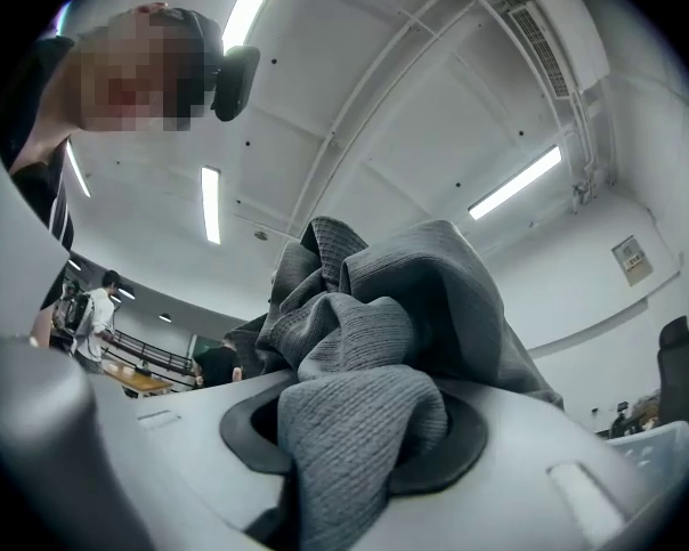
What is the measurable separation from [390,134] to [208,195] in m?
2.12

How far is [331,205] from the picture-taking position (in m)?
2.34

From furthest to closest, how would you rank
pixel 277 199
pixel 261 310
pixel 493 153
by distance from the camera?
pixel 261 310 > pixel 277 199 > pixel 493 153

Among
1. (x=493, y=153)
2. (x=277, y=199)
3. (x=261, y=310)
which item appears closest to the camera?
(x=493, y=153)

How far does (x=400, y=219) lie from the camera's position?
8.289ft

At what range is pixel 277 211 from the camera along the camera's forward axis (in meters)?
2.65

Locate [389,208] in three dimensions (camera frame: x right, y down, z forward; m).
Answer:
(0.655, -0.992, 2.390)

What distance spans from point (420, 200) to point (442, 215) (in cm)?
42.2

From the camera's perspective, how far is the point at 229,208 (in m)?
2.61

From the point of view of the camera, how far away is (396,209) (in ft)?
7.86

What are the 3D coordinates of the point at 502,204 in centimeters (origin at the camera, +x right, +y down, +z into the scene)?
(226.3, -104.1, 183.9)

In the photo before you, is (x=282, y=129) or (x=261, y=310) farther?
(x=261, y=310)

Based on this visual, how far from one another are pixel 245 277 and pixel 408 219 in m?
3.31

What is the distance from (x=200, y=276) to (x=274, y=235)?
172.4cm

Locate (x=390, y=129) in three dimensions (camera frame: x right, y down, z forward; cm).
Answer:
(48.3, -158.4, 150.6)

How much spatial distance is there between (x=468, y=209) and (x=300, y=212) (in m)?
2.27

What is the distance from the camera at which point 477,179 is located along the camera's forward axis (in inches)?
68.37

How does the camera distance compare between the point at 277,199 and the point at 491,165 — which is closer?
the point at 491,165

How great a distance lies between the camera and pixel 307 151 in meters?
1.87

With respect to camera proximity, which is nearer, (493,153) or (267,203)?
(493,153)

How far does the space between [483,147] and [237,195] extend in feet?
11.46

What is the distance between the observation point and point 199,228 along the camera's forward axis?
2744 mm

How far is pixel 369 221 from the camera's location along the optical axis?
8.666 feet
